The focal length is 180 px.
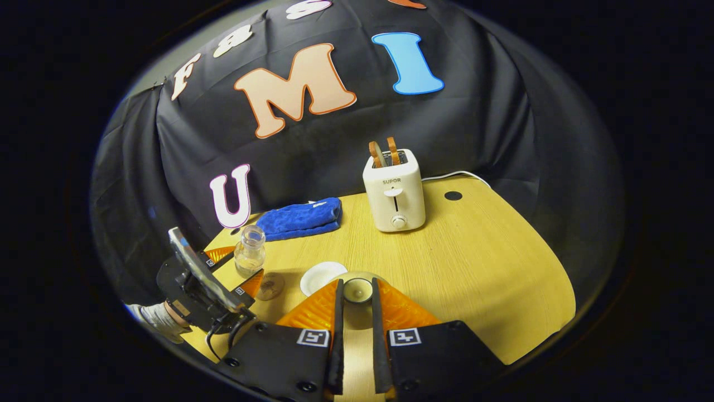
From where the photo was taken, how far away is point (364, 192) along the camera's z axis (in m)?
0.695

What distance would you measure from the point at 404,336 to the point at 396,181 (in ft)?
1.061

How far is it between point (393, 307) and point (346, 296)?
0.043 meters

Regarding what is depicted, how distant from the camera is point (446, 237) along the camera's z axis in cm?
36.1

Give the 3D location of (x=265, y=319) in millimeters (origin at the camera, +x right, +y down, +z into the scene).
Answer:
(-188, 261, 261)

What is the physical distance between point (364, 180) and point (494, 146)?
0.515 metres

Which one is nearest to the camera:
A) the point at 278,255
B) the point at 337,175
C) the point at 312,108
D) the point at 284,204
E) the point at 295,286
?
the point at 295,286

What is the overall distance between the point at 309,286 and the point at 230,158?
2.372 ft

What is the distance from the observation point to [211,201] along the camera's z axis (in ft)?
2.463

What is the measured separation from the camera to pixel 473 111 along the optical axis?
43.0 cm

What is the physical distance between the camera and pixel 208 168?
0.660m

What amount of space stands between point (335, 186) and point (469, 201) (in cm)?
48.6

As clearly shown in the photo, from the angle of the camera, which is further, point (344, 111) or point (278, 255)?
point (344, 111)

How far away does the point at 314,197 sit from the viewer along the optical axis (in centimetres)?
73.6

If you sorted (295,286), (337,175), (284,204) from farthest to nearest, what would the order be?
1. (284,204)
2. (337,175)
3. (295,286)

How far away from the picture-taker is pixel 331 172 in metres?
0.668

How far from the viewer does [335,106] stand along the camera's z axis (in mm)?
517

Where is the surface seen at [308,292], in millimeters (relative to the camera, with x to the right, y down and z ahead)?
(-83, 165, 264)

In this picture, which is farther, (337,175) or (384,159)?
(337,175)

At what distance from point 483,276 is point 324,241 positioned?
394mm

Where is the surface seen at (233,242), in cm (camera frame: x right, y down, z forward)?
(-51.1, 17.0, 59.9)

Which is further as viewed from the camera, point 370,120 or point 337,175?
point 337,175

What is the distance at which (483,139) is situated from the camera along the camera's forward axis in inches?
18.59
